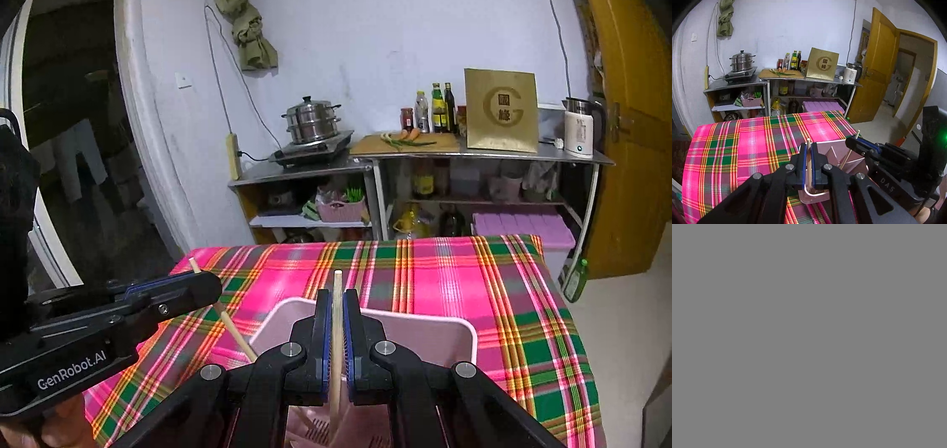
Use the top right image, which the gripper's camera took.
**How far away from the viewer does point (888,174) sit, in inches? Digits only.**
2.8

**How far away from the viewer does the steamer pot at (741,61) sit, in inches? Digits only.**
30.9

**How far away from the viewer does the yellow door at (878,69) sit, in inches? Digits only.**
46.1

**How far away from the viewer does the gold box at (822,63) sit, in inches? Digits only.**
36.2

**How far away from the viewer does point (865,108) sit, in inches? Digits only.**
62.2

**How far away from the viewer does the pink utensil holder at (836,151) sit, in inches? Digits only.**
8.9

